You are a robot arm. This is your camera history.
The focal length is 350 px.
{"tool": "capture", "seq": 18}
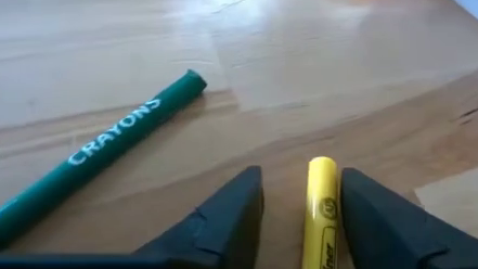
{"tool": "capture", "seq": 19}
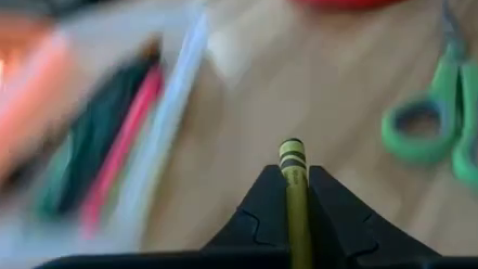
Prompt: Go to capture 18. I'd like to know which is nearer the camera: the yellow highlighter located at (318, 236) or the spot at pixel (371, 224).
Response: The spot at pixel (371, 224)

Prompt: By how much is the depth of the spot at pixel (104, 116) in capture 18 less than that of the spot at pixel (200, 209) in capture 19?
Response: 8.2cm

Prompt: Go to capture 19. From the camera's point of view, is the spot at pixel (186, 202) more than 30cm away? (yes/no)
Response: No

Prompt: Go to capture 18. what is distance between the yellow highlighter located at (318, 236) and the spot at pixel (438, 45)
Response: 9.9cm

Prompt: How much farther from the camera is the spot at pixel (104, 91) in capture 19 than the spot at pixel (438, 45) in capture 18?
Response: 12.7cm

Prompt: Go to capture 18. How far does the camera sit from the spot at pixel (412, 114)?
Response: 12.0cm

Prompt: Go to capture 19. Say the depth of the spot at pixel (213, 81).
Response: 27.4cm

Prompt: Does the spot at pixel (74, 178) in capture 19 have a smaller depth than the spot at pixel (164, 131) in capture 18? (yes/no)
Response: No

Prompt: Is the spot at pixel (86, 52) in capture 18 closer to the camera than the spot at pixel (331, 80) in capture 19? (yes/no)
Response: Yes

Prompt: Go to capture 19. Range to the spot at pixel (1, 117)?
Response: 27.3cm

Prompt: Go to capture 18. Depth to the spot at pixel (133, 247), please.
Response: 9.5cm

